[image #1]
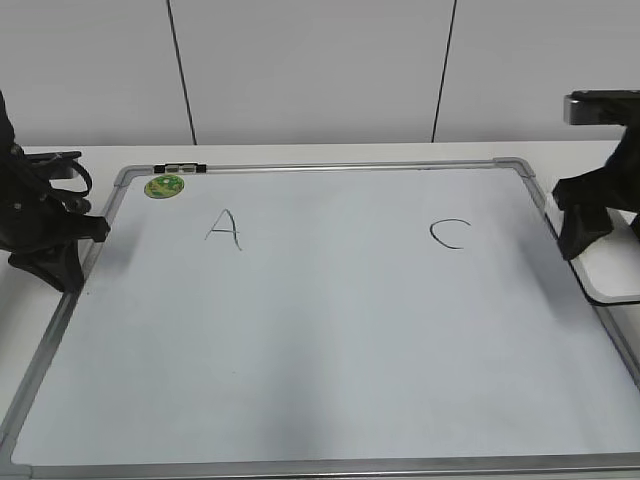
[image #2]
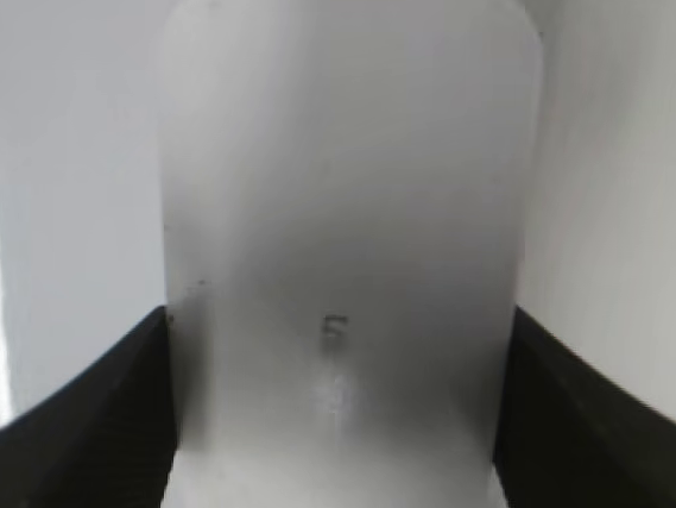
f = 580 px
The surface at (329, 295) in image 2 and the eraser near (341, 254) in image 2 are 0.8 centimetres apart.
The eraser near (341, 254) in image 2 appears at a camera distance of 10.0 centimetres.
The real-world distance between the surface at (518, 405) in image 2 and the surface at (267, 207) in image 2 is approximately 5.2 centimetres.
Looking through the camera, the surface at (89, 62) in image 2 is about 19.8 centimetres away.
